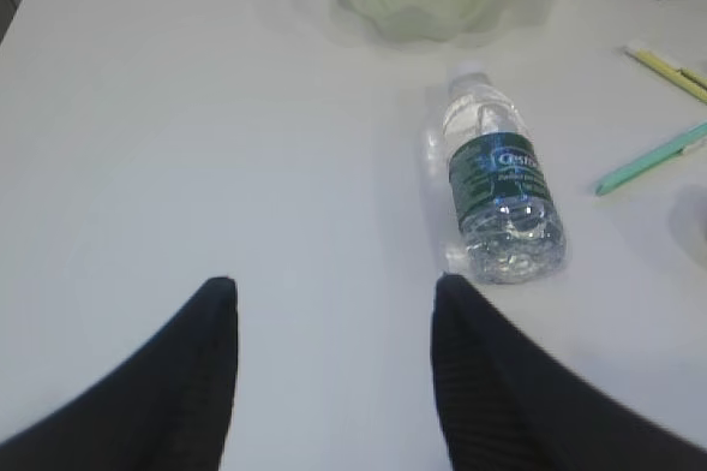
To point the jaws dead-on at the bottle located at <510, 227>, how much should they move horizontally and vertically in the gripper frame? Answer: right by 10.9 cm and down by 9.1 cm
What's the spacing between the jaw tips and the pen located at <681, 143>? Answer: 41.8 cm
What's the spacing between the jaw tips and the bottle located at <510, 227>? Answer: 26.0 cm
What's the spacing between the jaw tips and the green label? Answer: 28.2 cm
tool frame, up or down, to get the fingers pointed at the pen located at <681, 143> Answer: down
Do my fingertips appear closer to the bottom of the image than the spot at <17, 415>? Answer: no
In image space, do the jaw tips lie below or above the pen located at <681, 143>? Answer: below
